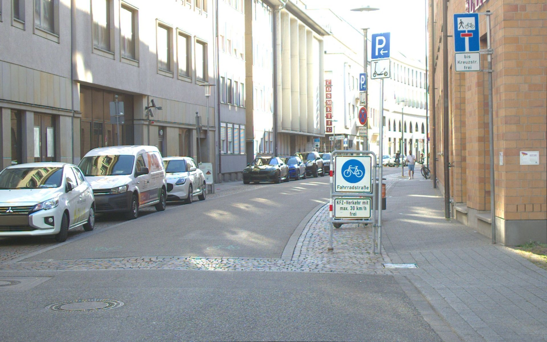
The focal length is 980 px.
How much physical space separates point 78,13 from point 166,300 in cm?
2190

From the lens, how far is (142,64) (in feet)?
122

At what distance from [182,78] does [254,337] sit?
3542cm

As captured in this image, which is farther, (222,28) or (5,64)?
(222,28)

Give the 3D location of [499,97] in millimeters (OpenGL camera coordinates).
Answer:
(4208, 1290, -18034)

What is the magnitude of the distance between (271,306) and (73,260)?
5729 mm

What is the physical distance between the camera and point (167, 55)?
40590 millimetres

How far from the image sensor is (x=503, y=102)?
52.8 ft

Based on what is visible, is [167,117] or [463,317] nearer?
[463,317]

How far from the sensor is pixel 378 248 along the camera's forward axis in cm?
1616

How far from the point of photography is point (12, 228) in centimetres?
1764

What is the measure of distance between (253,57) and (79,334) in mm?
49491

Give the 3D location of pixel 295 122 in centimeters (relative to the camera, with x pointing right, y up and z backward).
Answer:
(171, 320, -7053)

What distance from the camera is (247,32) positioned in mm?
55822

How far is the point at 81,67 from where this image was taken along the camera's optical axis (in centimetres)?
3081

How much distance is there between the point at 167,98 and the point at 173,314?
105ft

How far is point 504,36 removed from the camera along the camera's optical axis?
16058 millimetres

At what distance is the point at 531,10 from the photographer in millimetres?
15331

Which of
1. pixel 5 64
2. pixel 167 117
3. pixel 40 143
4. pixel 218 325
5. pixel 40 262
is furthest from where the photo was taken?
pixel 167 117

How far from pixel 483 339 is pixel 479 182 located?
10971 mm

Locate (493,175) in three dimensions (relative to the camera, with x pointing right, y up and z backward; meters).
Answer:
(4.10, -0.15, -18.01)

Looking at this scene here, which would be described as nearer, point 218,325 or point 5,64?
point 218,325

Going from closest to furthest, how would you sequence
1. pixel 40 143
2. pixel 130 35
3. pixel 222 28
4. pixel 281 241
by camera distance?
1. pixel 281 241
2. pixel 40 143
3. pixel 130 35
4. pixel 222 28
